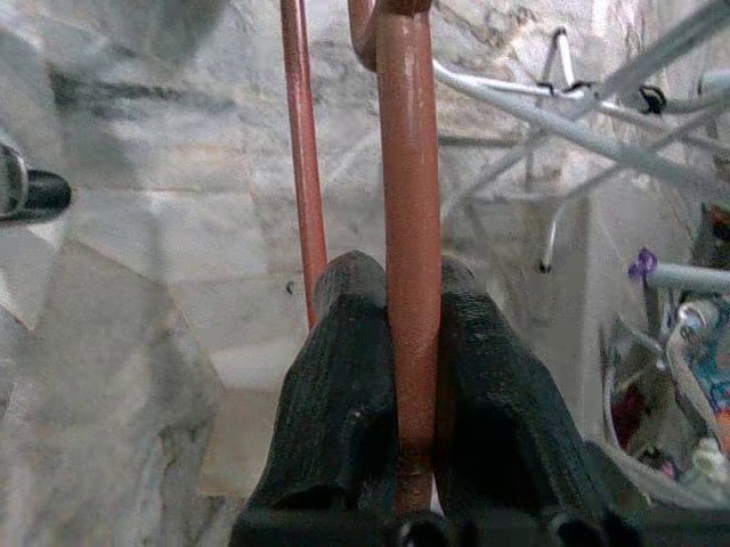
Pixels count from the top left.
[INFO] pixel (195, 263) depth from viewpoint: 79.1 cm
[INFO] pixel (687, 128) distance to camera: 80.5 cm
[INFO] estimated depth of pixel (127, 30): 69.3 cm
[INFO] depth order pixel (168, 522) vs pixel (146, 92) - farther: pixel (168, 522)
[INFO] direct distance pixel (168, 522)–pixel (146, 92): 74.8 cm
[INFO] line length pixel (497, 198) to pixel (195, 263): 70.9 cm
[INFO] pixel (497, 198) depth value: 111.0 cm
